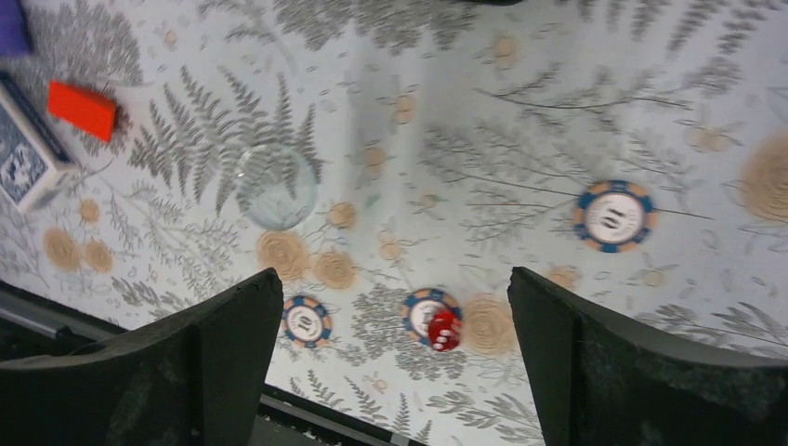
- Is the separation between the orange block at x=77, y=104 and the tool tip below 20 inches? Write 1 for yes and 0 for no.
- 1
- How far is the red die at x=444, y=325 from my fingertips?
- That's about 0.109 metres.
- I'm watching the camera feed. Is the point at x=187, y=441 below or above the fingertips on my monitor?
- In the photo, the point at x=187, y=441 is below the fingertips.
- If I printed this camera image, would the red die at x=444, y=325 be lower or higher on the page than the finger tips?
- The red die at x=444, y=325 is lower in the camera image.
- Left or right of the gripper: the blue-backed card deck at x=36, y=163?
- The answer is left.
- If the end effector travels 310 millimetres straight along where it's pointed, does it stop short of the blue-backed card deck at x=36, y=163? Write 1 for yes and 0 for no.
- 0
